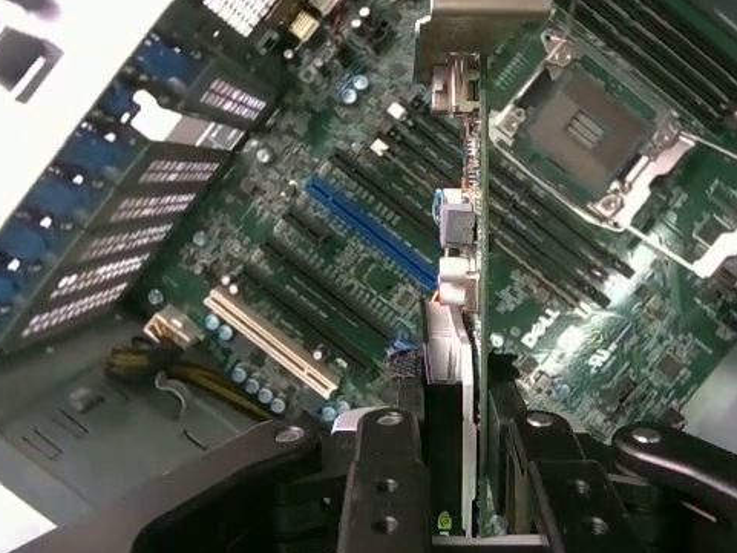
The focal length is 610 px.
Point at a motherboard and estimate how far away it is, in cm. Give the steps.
Position in the image: (656, 202)
Edges: (263, 34), (703, 378)
Span in the image = √((703 - 263)² + (378 - 34)²) = 559 px
Real span ≈ 30.6 cm
Distance = focal length · real span / span in the image = 610 · 30.6 / 559 = 33.4 cm
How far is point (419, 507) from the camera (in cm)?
7.8
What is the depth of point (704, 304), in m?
0.336
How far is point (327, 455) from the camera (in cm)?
10.3
